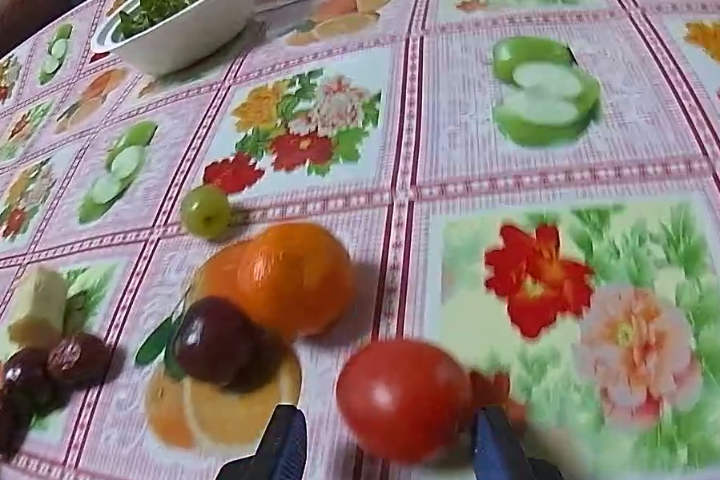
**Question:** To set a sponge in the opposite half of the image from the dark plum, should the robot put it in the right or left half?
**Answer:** Right.

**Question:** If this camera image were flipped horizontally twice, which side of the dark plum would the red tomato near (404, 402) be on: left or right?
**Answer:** Right.

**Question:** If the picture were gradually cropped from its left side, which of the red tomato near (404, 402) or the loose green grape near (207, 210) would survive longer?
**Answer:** The red tomato.

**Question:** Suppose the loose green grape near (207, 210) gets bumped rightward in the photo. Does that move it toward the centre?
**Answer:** Yes.

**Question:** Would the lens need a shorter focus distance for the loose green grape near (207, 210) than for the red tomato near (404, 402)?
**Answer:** No.

